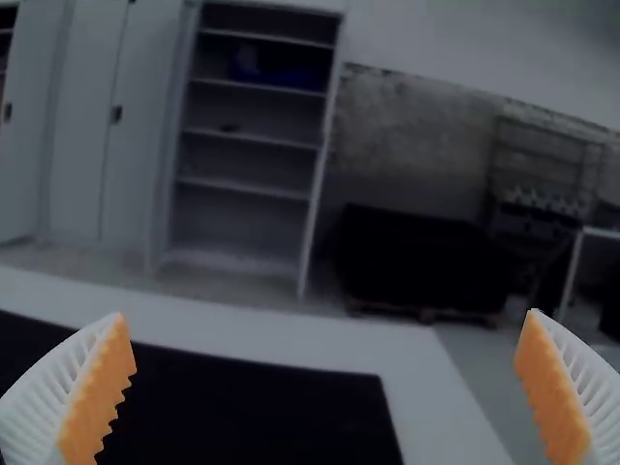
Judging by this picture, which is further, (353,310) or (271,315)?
(353,310)

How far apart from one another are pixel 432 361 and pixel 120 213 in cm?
298.6

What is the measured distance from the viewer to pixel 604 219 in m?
4.07

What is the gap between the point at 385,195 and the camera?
13.281ft

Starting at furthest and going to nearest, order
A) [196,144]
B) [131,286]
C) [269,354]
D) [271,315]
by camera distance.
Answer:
[196,144] → [131,286] → [271,315] → [269,354]

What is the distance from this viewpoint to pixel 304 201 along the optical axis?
3.83m

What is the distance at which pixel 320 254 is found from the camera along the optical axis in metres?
4.14

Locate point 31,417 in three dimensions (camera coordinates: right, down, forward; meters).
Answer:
(-0.054, 0.033, 0.082)

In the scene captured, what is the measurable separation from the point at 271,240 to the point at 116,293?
2.80m

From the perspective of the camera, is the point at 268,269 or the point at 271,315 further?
the point at 268,269

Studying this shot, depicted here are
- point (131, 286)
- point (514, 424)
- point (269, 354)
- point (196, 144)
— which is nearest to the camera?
point (269, 354)

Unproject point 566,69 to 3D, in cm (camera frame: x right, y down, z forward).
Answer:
(208.8, -145.2, 380.5)

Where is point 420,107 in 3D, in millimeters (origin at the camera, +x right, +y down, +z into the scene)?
(785, -1023, 3884)

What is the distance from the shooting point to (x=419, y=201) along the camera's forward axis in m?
4.05

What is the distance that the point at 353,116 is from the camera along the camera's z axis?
391.5 cm

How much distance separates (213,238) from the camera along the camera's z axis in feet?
12.88

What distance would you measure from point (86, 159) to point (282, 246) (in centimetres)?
158.6

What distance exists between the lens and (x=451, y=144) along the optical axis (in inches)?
155.43

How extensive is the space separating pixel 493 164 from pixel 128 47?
286.4 cm

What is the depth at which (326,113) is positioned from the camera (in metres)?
3.28

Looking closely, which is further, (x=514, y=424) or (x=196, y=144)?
(x=196, y=144)

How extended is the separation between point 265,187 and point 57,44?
1929 millimetres

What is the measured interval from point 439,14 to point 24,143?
10.587ft
